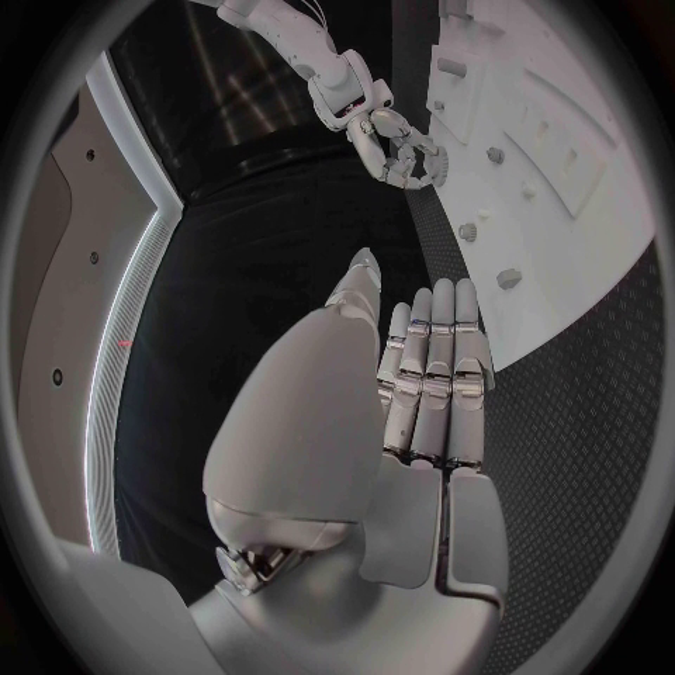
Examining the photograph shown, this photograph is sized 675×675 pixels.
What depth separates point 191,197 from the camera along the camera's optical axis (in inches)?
46.66

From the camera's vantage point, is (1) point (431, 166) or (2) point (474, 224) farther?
(1) point (431, 166)

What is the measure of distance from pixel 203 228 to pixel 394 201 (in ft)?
4.41

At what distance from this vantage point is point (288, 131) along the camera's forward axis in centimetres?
101.0

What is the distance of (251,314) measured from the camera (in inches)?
34.41

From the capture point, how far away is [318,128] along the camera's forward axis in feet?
3.36

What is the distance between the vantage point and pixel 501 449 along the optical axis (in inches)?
7.42

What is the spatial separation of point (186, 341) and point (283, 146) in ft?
4.05

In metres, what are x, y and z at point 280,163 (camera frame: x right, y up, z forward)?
(-0.453, 1.074, 1.195)

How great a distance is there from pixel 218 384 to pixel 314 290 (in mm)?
576

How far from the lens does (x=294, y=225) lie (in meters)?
1.03

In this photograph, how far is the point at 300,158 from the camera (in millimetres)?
1185

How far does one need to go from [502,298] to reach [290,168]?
1561mm

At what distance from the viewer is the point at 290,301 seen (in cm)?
87.8

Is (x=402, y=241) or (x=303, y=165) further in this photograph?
(x=303, y=165)

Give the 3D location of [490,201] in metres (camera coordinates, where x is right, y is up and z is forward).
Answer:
(0.188, 0.138, 0.172)

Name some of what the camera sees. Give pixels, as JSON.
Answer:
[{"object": "board", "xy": [563, 127]}]

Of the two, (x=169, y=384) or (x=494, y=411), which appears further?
(x=169, y=384)
